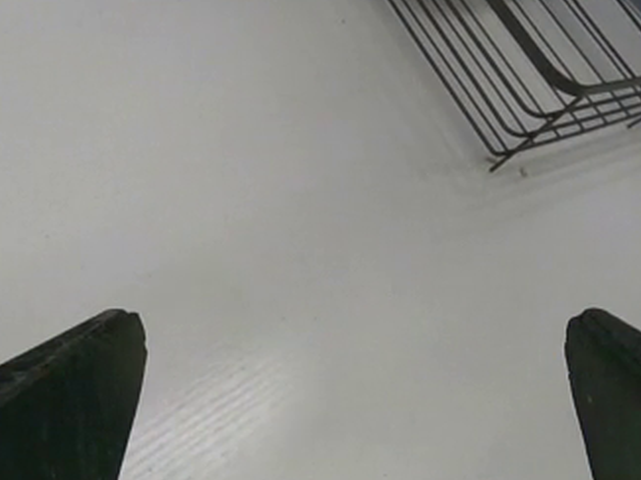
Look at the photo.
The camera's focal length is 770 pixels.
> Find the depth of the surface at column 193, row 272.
0.421 meters
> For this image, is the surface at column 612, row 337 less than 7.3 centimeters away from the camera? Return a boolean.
false
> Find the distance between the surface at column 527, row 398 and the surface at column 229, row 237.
0.202 meters
